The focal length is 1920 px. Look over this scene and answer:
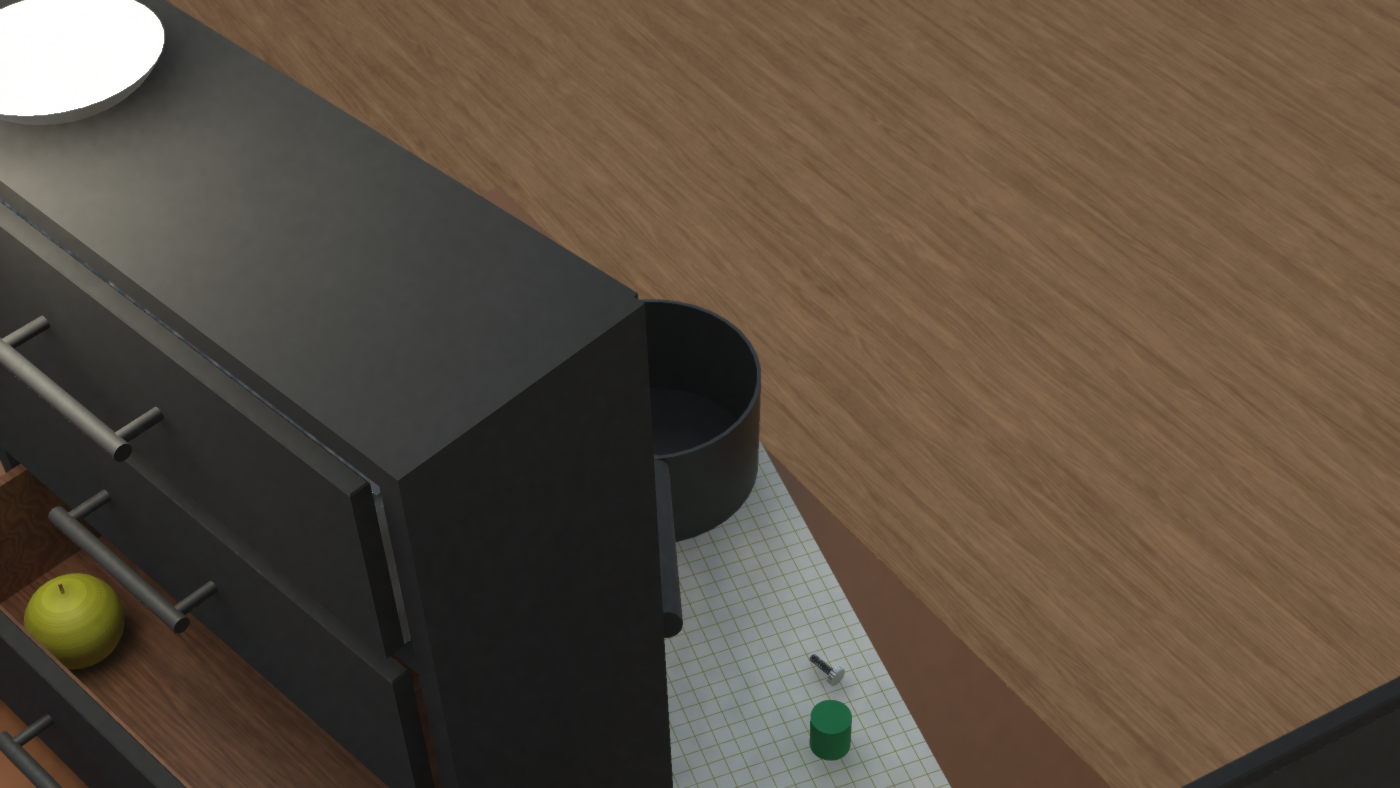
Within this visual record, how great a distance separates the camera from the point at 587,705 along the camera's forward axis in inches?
43.62

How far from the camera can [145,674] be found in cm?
133.0

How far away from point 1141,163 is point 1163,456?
2.024 feet

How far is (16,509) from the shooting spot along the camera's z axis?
134.6 centimetres

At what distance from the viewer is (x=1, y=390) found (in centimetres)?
121.4

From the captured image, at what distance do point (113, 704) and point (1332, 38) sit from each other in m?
2.467

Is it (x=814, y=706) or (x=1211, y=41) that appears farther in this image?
(x=1211, y=41)

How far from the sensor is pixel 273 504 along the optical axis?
970 mm

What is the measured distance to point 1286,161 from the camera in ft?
9.605

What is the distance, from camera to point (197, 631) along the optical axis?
1.356m

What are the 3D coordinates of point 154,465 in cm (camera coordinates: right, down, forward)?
(-30.5, 4.0, 107.5)

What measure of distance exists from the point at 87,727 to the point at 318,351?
0.372 metres

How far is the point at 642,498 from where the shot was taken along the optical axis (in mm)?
1042

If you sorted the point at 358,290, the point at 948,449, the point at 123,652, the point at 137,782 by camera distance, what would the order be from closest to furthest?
the point at 358,290 → the point at 137,782 → the point at 123,652 → the point at 948,449

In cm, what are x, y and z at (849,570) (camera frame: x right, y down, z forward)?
(11.0, 12.9, 141.0)

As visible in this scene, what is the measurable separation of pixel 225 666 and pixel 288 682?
0.234 meters

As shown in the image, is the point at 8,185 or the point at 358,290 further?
the point at 8,185

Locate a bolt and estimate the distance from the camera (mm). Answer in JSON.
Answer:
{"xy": [831, 672], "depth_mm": 1325}
